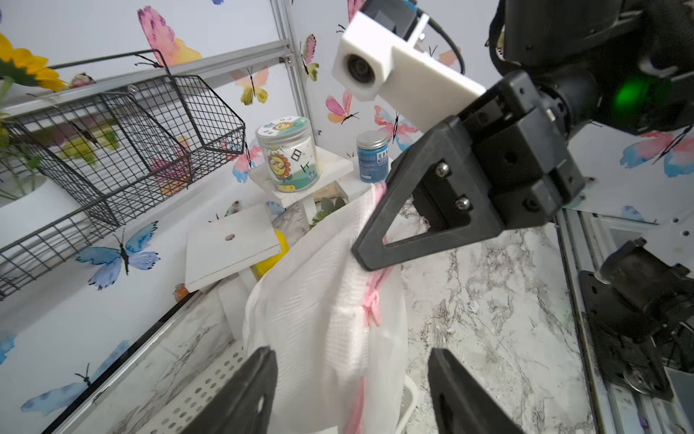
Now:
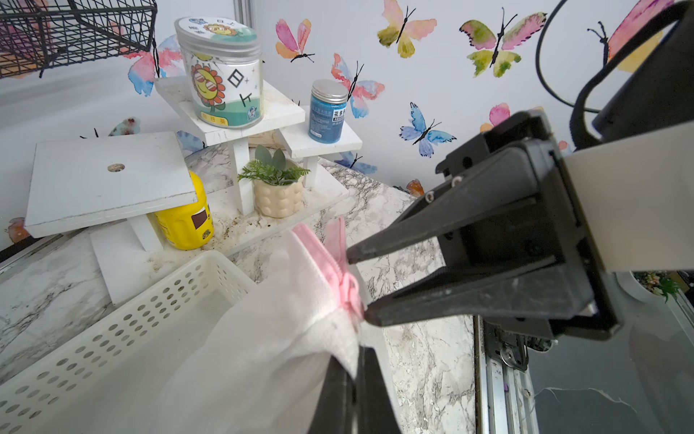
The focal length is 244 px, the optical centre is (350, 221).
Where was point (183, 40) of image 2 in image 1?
[260, 141]
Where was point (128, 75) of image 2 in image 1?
[233, 172]
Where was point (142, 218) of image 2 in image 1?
[248, 271]
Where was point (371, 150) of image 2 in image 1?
hidden
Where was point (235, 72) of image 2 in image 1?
[295, 151]
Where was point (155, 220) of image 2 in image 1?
[256, 271]
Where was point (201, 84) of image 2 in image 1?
[274, 166]
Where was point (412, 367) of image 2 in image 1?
[503, 393]
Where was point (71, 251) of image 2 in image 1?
[208, 303]
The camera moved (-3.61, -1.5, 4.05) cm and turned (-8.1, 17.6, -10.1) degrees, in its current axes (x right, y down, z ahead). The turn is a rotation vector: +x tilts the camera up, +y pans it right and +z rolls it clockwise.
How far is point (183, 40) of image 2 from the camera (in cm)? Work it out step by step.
In image 1: (260, 141)
Lens distortion: small, but non-square pixels can throw off triangulation
Depth by eye ≈ 24.5 cm
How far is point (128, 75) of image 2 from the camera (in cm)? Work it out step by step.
In image 1: (233, 172)
Lens distortion: small, but non-square pixels can throw off triangulation
Depth by eye ≈ 44.4 cm
